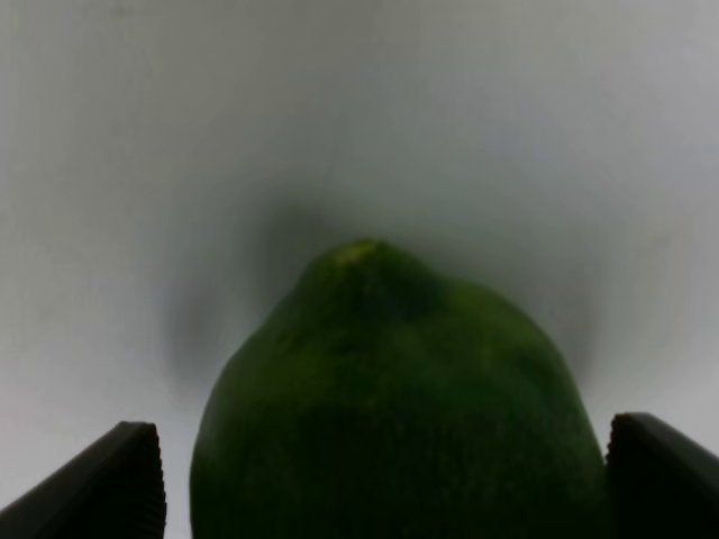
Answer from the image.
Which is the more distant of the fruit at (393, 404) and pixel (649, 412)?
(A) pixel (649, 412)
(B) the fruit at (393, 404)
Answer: (A) pixel (649, 412)
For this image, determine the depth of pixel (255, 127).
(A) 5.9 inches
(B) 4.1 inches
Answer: (B) 4.1 inches
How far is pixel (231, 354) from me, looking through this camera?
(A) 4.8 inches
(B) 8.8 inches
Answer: (A) 4.8 inches
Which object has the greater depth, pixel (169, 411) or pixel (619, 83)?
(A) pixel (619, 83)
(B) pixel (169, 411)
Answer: (B) pixel (169, 411)
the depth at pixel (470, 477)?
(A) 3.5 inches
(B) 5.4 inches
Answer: (A) 3.5 inches
